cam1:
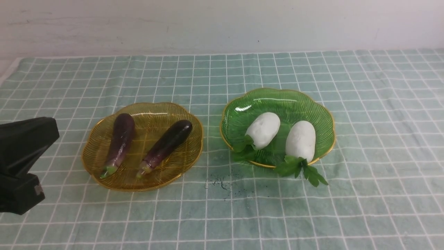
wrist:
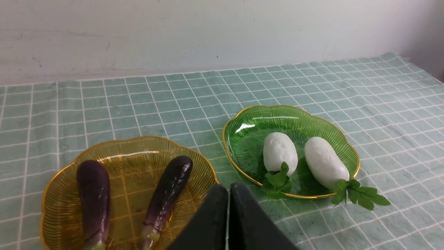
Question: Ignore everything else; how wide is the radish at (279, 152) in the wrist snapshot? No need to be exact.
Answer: 5 centimeters

